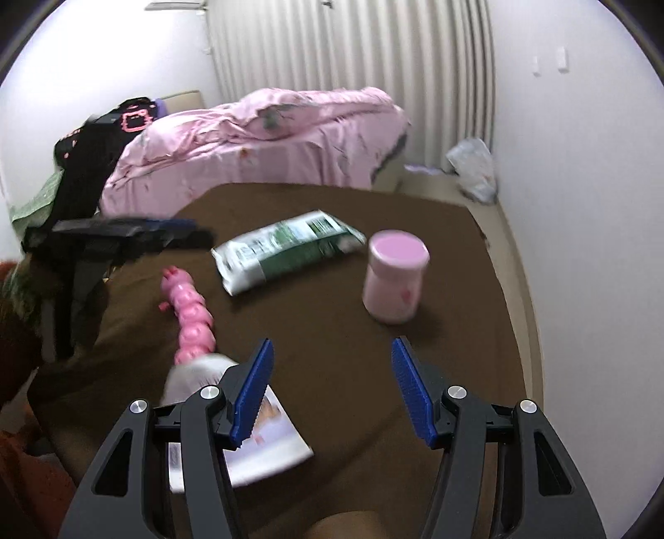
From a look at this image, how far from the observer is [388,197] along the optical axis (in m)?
0.452

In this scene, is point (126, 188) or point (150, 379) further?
point (126, 188)

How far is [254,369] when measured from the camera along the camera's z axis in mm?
88

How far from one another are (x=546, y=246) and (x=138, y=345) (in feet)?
3.753

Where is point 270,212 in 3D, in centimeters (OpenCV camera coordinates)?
(-10.2, -10.7, 40.3)

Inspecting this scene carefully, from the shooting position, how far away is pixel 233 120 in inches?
22.45

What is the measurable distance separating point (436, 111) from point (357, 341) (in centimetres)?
222.7

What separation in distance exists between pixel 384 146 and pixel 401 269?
3.374ft

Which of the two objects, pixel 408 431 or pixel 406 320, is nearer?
pixel 408 431

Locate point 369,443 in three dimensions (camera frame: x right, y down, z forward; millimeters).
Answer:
(25, 113, 149)

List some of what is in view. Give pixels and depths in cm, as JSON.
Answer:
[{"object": "pink segmented toy", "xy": [189, 315], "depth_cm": 20.7}, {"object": "pink tub", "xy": [394, 278], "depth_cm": 20.4}, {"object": "brown desk", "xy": [457, 257], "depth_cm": 31.1}]

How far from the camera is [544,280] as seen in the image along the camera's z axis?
0.703 meters

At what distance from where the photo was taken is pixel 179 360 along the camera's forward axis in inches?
6.81

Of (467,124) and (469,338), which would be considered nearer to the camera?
(469,338)

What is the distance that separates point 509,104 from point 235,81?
263.9 centimetres

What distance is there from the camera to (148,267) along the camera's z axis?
30.1 cm

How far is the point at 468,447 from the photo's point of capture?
50mm

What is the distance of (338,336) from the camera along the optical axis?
222 mm
